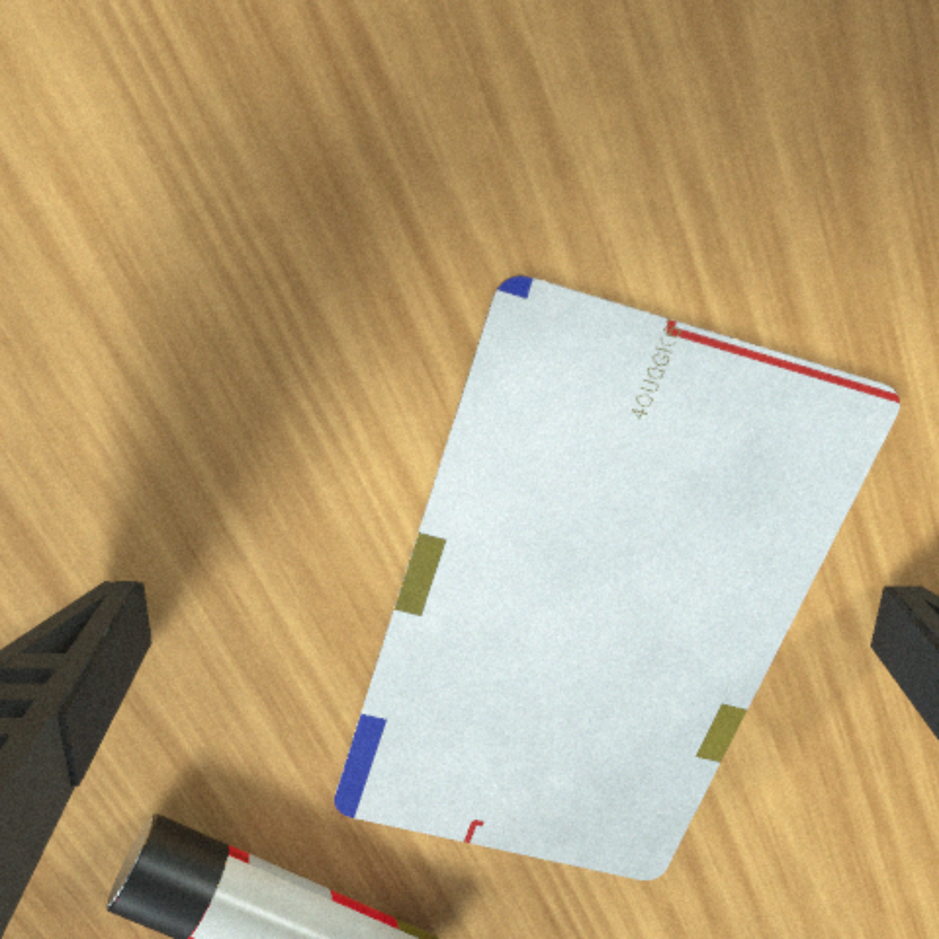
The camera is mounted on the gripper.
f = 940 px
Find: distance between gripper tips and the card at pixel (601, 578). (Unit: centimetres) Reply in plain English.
The gap between the jaw tips and the card at pixel (601, 578) is about 1.3 centimetres.
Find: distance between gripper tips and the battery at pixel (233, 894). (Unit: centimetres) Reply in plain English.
The gap between the jaw tips and the battery at pixel (233, 894) is about 5.8 centimetres.
